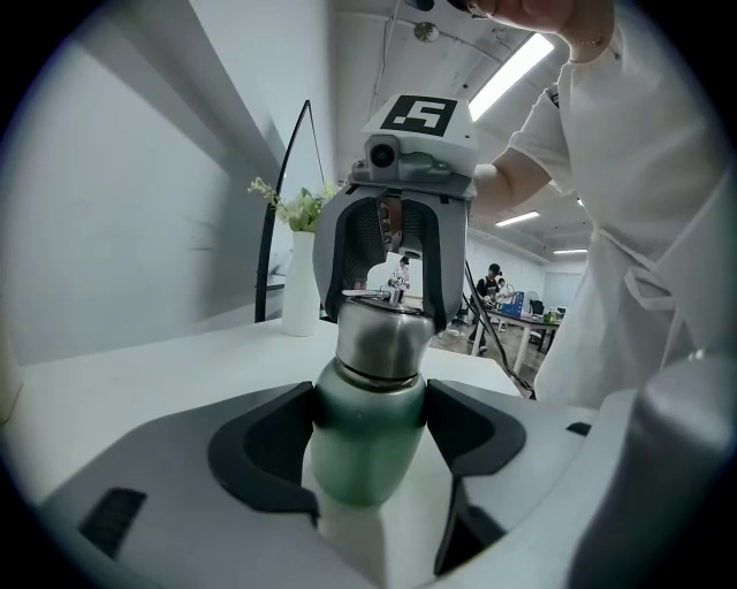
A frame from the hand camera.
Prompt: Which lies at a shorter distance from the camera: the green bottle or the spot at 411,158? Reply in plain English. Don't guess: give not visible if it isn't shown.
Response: From the camera's viewpoint, the closer of the green bottle and the spot at 411,158 is the green bottle.

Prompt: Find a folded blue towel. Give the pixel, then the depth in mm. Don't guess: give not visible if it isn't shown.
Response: not visible

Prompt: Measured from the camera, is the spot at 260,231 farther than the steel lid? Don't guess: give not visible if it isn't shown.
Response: yes

